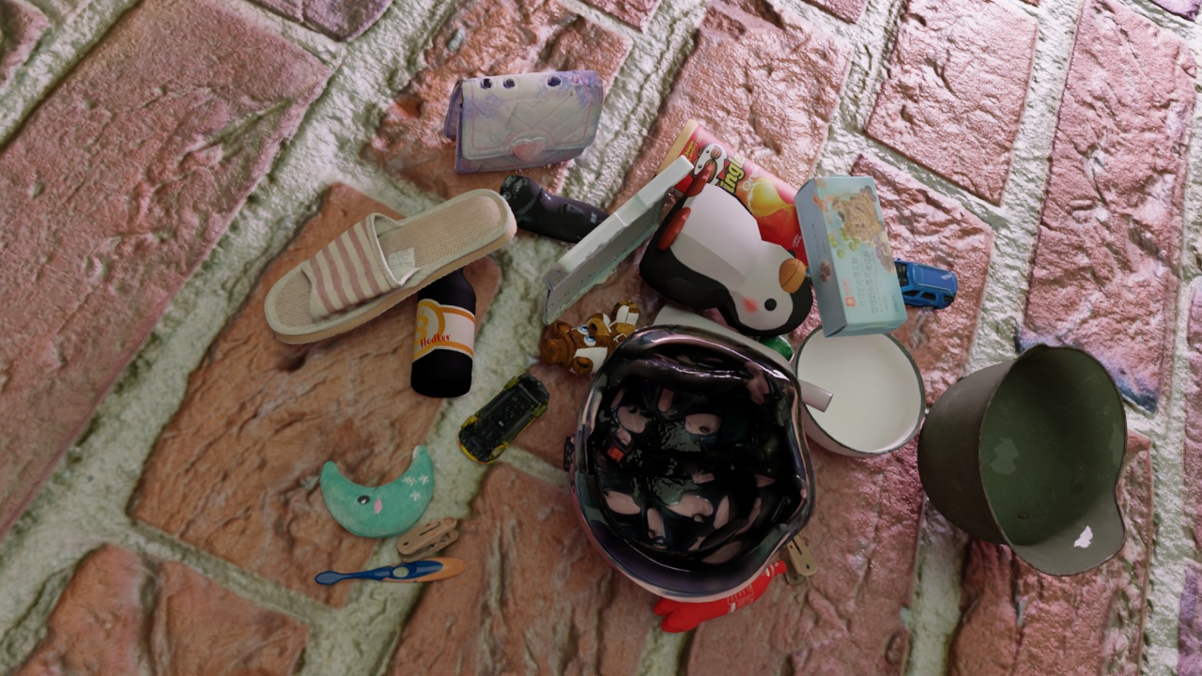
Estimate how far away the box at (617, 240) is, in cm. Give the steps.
Opposite edges: (546, 297), (693, 167)
Physical span across the line of sight ≈ 20.7 cm
Span in pixels = √((693 - 546)² + (297 - 167)²) = 196 px
Focal length ≈ 860 px
Distance = focal length × physical span / span in pixels = 860 × 20.7 / 196 = 90.8 cm
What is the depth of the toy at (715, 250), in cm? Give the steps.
Opposite edges: (662, 221), (806, 317)
Physical span across the line of sight ≈ 18.9 cm
Span in pixels = √((806 - 662)² + (317 - 221)²) = 173 px
Distance = focal length × physical span / span in pixels = 860 × 18.9 / 173 = 94.0 cm
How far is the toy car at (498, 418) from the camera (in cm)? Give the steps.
Opposite edges: (465, 455), (541, 381)
Physical span across the line of sight ≈ 10.6 cm
Span in pixels = √((541 - 465)² + (455 - 381)²) = 106 px
Distance = focal length × physical span / span in pixels = 860 × 10.6 / 106 = 86.0 cm
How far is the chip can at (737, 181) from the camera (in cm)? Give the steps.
Opposite edges: (659, 164), (806, 262)
Physical span across the line of sight ≈ 20.6 cm
Span in pixels = √((806 - 659)² + (262 - 164)²) = 177 px
Distance = focal length × physical span / span in pixels = 860 × 20.6 / 177 = 100.1 cm
